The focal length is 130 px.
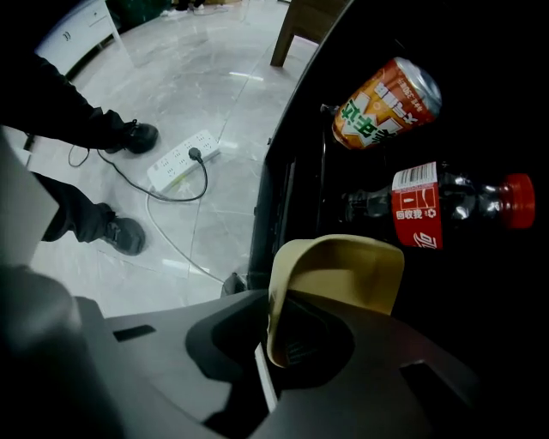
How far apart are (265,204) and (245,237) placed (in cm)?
11.8

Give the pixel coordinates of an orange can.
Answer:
[386, 101]

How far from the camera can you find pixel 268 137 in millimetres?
403

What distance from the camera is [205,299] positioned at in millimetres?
357

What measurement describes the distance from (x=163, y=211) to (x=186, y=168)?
148 millimetres

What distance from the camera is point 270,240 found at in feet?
1.13

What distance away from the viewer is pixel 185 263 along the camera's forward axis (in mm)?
342

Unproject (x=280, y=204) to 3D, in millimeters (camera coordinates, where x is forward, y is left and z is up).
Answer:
(307, -22, 44)

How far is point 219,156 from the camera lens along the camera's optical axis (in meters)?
0.36

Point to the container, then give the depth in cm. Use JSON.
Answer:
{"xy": [346, 273], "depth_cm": 12.6}

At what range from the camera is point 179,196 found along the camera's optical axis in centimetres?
33.6

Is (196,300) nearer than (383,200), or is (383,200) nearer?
(383,200)

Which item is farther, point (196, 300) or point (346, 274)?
point (196, 300)

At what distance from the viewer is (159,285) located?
318 mm

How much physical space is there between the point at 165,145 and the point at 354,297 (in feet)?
1.97

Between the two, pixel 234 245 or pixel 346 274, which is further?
pixel 234 245

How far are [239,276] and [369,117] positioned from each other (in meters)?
0.44

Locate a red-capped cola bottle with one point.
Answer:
(449, 206)

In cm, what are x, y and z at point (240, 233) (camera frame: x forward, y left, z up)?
(38.2, 9.4, -3.2)

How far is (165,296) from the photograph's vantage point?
32.2 centimetres
